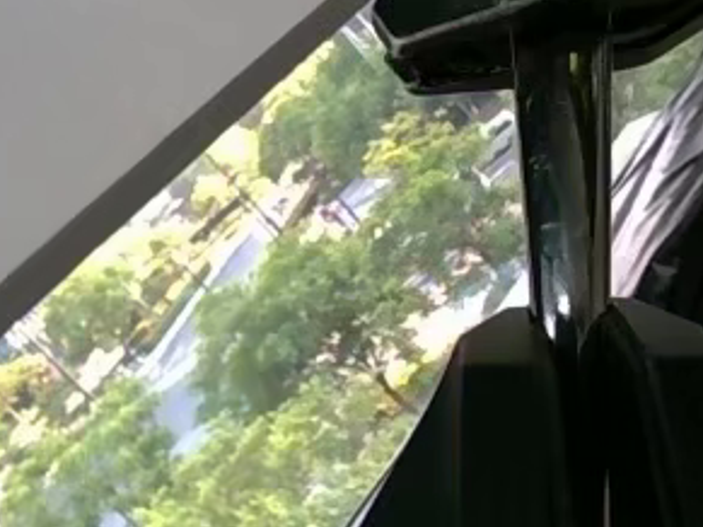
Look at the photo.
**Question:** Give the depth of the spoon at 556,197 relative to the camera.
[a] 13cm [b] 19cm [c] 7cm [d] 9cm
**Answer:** [d]

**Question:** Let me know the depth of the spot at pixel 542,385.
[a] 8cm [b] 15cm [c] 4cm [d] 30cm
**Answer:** [a]

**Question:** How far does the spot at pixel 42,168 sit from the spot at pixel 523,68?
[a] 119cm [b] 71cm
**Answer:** [b]

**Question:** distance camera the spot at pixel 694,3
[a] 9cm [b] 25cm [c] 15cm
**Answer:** [a]

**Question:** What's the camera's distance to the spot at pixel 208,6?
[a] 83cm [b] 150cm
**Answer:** [a]

